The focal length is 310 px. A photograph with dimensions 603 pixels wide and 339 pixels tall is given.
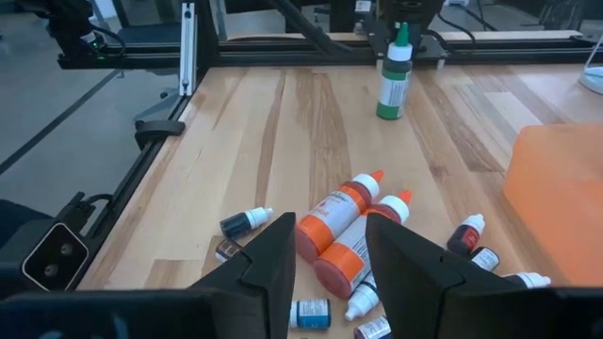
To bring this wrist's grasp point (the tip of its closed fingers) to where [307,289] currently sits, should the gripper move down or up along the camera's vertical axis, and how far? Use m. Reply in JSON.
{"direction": "down", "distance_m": 0.074}

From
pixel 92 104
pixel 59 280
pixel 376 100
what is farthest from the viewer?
pixel 92 104

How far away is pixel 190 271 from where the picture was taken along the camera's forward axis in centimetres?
25.3

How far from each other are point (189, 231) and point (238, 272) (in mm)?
241

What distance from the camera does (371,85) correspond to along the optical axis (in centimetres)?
49.9

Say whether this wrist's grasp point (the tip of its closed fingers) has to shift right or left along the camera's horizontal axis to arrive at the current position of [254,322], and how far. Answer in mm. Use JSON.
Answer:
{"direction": "left", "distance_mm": 18}

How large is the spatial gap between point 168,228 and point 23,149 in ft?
6.667

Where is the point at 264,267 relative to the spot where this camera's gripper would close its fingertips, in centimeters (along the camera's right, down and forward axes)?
(-1.9, 0.3, -4.3)

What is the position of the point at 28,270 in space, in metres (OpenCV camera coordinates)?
(-0.184, 0.067, 0.204)

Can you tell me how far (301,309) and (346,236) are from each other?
6.2cm

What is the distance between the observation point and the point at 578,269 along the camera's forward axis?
23.7 cm

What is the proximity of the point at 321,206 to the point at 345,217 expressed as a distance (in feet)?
0.071

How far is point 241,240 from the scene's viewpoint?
10.82 inches

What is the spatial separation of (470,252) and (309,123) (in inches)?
9.76

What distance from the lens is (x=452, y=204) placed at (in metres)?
0.302

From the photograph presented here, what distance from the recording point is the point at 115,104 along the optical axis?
2115mm

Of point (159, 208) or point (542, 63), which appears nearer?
point (159, 208)

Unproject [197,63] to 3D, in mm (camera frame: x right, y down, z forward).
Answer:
(-176, -180, 513)

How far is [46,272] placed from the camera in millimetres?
216

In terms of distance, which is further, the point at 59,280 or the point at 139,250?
the point at 139,250

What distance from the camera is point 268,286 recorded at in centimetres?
6.0

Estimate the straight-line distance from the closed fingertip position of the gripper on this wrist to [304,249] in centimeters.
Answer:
14.4

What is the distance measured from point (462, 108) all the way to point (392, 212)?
0.884 feet

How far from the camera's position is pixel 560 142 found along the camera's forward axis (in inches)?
10.96

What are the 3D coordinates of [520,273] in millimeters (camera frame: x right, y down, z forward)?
(165, 78, 229)

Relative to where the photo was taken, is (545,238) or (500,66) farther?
(500,66)

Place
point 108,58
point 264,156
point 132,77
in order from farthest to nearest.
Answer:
1. point 132,77
2. point 108,58
3. point 264,156
